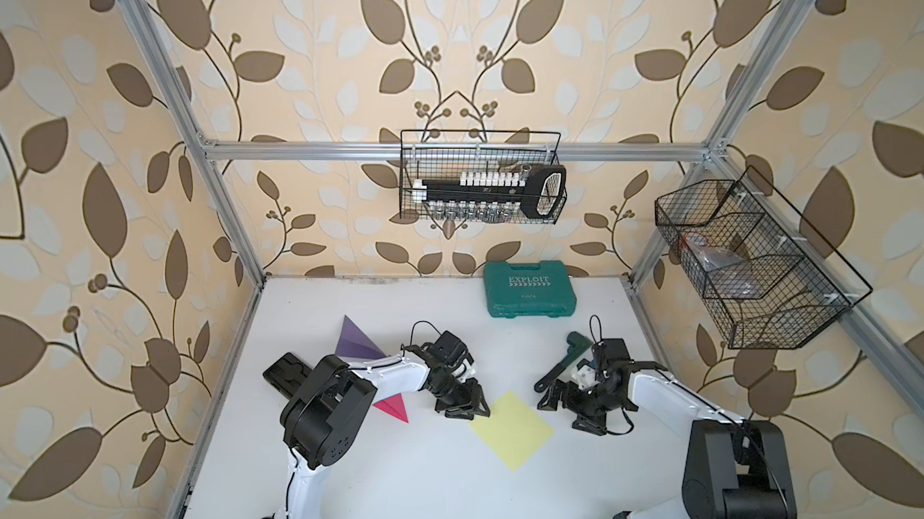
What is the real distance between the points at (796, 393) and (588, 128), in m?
0.679
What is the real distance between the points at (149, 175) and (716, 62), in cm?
117.0
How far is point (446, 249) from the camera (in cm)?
119.2
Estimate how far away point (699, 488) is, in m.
0.467
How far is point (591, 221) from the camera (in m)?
1.107
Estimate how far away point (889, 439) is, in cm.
58.2
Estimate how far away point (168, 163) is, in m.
0.863
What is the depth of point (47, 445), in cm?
58.0
